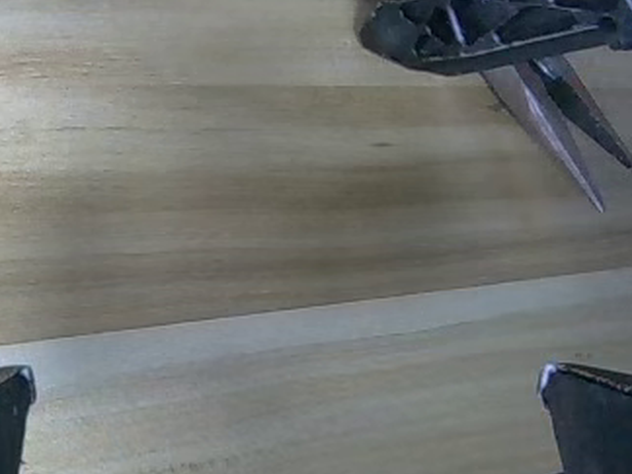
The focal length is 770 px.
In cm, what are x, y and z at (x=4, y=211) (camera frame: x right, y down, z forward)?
(-6.6, -0.6, 16.0)

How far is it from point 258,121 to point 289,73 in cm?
1.6

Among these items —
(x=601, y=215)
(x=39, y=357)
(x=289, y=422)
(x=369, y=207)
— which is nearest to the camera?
(x=39, y=357)

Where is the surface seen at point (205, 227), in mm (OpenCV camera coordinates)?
(-26, -2, 180)

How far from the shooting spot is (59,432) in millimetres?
155

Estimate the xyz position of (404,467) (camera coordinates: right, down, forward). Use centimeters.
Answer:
(2.2, 5.7, 18.9)

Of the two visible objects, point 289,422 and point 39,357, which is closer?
point 39,357

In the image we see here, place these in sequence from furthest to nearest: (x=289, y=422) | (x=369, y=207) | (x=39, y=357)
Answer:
(x=369, y=207)
(x=289, y=422)
(x=39, y=357)

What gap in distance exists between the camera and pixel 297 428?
17.9 cm

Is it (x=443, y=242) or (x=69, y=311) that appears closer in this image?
(x=69, y=311)

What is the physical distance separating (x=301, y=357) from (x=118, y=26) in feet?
0.29

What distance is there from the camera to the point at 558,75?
22.5 centimetres

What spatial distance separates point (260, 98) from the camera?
19.4 cm

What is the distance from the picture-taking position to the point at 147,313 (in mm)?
169

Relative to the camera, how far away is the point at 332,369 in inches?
7.34

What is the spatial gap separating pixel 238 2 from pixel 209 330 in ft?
0.27

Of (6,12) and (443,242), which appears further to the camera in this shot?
(443,242)

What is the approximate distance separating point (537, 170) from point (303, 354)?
0.09 metres

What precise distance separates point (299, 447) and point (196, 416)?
26 mm

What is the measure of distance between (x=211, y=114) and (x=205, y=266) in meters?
0.04

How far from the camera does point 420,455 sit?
192mm

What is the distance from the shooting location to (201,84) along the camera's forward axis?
0.19 meters

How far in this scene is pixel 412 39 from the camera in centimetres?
20.0
